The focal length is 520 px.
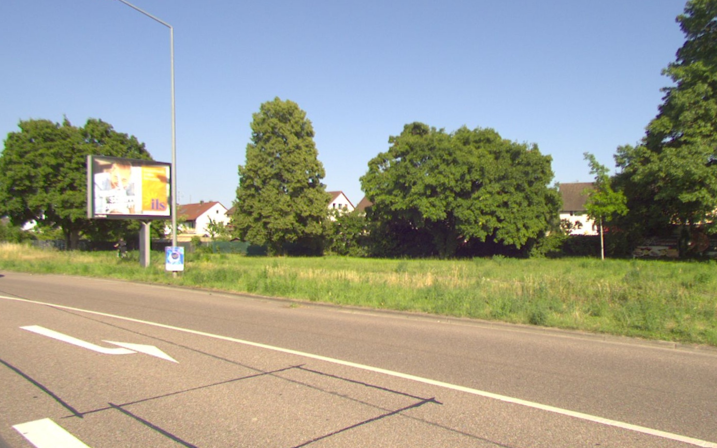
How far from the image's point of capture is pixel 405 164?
36503 millimetres

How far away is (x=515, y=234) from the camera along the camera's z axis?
116 feet

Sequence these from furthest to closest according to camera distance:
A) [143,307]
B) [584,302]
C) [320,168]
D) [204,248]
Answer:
[204,248], [320,168], [143,307], [584,302]

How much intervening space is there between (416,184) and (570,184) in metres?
46.2

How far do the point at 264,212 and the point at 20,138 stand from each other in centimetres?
2888

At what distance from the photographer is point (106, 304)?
13.6 metres

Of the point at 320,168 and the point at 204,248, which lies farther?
the point at 204,248

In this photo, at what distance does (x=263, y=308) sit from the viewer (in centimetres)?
1289

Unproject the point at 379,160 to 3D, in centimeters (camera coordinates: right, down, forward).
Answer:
(175, -503, 4203)

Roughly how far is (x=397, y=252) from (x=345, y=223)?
5838 mm

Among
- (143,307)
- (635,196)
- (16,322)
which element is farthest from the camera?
(635,196)

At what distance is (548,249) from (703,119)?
624 inches

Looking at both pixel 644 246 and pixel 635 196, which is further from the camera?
pixel 644 246

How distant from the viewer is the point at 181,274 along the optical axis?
21.3 meters

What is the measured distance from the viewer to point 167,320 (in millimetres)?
10338

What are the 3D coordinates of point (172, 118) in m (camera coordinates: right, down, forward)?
(-7.06, -3.94, 20.39)

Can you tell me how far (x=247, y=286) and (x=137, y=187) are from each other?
1365cm

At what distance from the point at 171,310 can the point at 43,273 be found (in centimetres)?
1751

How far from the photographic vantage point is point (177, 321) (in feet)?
33.8

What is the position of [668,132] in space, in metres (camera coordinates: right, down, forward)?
(19.48, -5.61, 31.25)

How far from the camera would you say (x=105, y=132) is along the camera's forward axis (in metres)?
61.3

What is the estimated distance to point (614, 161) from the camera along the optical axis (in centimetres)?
3350

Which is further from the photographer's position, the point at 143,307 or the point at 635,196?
the point at 635,196
